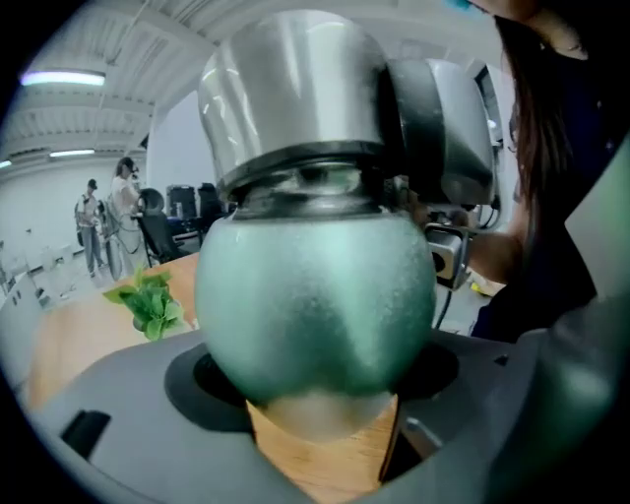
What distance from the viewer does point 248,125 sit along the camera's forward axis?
0.037 metres

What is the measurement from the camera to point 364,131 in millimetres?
39

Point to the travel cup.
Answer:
[316, 305]

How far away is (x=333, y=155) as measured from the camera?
0.039m
